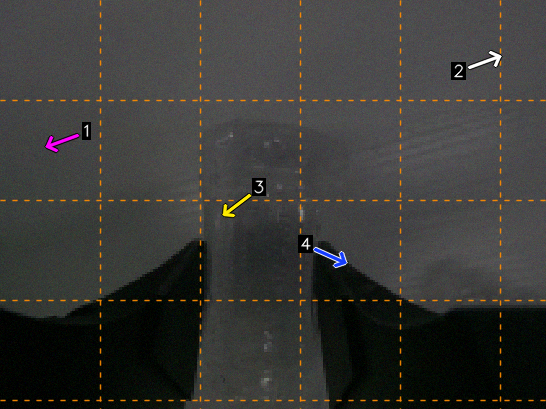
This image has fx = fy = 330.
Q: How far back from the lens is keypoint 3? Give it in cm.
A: 16.0 cm.
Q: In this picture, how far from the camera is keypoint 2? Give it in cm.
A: 16.2 cm.
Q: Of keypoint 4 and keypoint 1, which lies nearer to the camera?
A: Keypoint 4.
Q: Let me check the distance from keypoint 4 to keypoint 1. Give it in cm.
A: 17.9 cm.
